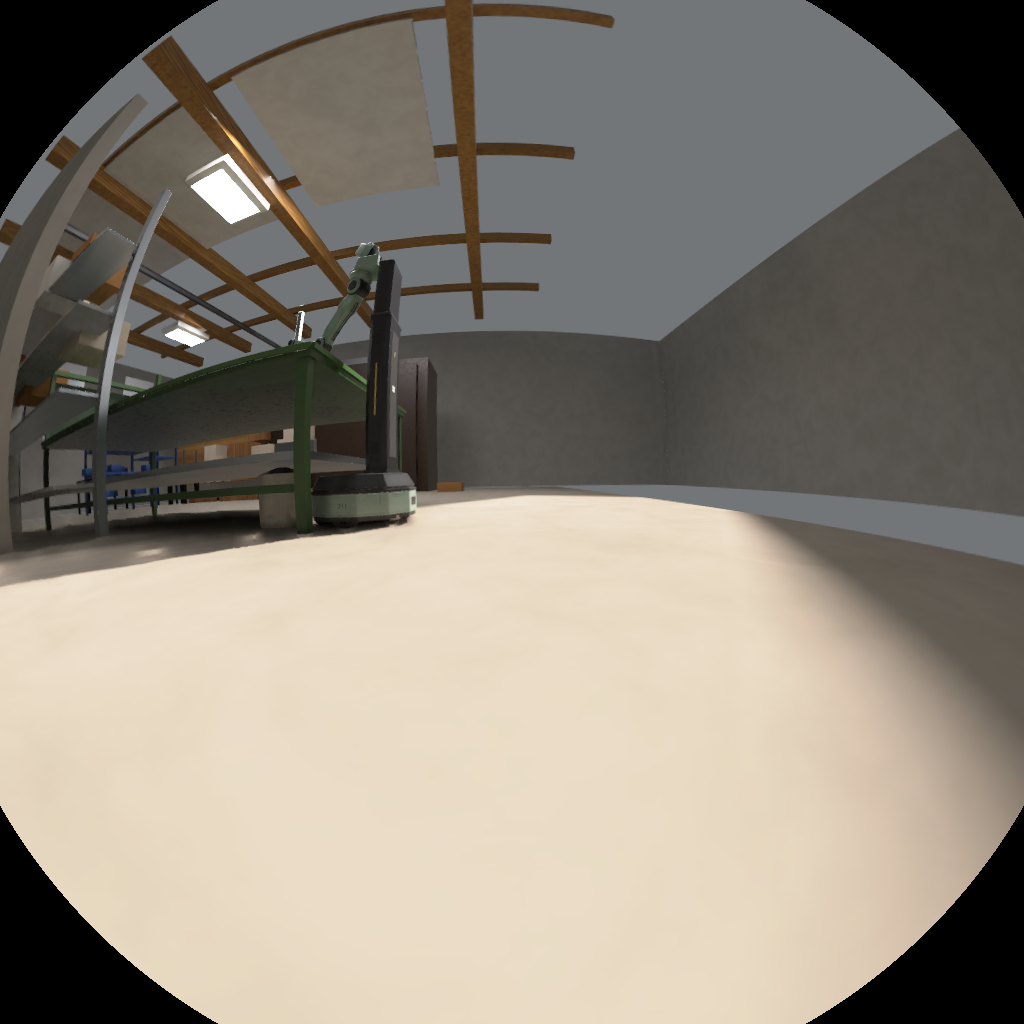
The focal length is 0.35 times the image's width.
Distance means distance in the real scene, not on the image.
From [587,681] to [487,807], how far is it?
190mm

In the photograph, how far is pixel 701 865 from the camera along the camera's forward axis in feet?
0.356

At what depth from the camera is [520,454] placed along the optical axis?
10273 mm

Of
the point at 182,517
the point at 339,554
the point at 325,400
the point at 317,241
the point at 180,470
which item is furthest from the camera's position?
the point at 317,241

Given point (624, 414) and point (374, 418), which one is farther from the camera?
point (624, 414)

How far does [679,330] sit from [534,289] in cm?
474.8

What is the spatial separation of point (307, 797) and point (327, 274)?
7.669m

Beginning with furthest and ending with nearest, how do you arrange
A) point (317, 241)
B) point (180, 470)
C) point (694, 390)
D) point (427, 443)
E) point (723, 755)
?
point (694, 390) → point (427, 443) → point (317, 241) → point (180, 470) → point (723, 755)

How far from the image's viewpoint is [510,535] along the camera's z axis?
133.2 centimetres

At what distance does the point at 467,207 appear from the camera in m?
3.877

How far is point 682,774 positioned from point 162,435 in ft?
13.511

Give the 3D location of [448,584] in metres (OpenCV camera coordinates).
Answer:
(-0.130, 0.149, 0.712)

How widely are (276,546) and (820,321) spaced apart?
7.453 metres

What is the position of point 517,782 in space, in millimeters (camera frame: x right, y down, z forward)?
(4, 194, 204)

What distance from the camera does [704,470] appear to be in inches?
329.63

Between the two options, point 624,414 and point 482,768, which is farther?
point 624,414

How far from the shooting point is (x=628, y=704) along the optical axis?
0.293 metres

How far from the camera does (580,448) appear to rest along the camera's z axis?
33.940ft

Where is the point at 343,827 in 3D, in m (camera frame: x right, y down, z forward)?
(-0.108, 0.201, 0.145)

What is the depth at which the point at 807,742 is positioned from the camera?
0.583 ft

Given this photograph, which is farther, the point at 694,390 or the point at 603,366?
the point at 603,366

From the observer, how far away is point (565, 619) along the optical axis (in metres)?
0.519

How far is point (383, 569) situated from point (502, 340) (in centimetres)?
1053.8
